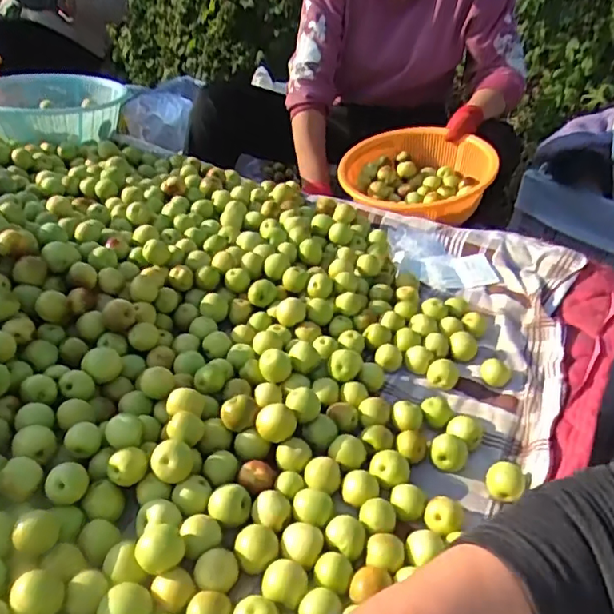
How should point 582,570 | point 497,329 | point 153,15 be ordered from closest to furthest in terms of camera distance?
point 582,570 < point 497,329 < point 153,15

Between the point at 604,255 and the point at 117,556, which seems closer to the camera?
the point at 117,556

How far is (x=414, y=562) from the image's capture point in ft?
1.439

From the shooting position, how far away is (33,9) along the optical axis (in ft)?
4.734

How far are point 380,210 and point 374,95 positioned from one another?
448 millimetres

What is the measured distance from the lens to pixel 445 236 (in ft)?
2.759

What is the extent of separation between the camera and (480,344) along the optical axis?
2.203ft

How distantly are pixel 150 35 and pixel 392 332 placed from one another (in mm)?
2304

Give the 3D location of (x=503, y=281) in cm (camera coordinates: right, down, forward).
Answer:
(27.2, -3.6, 77.5)

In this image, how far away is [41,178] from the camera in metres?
0.829

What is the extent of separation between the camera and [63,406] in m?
0.509

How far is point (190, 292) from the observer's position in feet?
2.243

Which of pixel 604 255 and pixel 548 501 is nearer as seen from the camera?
pixel 548 501

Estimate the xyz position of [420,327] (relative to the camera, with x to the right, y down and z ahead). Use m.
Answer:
(0.135, 0.024, 0.661)

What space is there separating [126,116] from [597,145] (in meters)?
1.257

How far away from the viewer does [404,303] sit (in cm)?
69.5

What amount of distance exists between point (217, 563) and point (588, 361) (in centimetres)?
43.9

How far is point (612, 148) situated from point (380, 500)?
1283 mm

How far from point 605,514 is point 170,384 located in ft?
1.274

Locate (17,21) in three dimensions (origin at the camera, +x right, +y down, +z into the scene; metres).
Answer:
(-0.785, -0.775, 1.515)

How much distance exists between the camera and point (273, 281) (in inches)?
28.21

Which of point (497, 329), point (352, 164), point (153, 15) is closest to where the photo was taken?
point (497, 329)

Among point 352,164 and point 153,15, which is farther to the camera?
point 153,15
